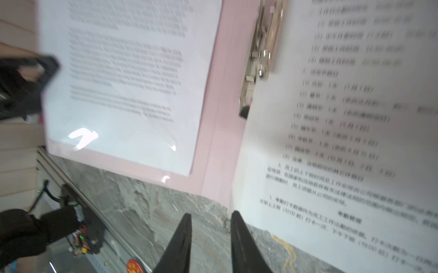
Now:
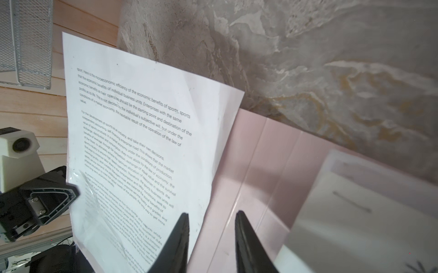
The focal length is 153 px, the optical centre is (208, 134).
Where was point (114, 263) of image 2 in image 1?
[125, 129]
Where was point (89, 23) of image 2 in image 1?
out of view
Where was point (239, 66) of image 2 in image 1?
out of view
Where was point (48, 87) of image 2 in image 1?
out of view
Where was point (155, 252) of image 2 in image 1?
[179, 74]
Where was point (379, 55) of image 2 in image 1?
out of view
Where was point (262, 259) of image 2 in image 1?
on the gripper
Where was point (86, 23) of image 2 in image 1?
out of view
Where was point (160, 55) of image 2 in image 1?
out of view
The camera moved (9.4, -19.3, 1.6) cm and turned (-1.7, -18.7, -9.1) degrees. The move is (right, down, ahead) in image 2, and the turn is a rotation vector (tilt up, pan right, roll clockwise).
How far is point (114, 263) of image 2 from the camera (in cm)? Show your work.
Same point in image 1: (125, 129)
Lens distortion: small, but non-square pixels can throw off triangulation
Estimated depth ≈ 21.4 cm
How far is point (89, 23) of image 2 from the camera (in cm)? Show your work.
Same point in image 1: out of view, so can't triangulate
Estimated depth ≈ 44.6 cm
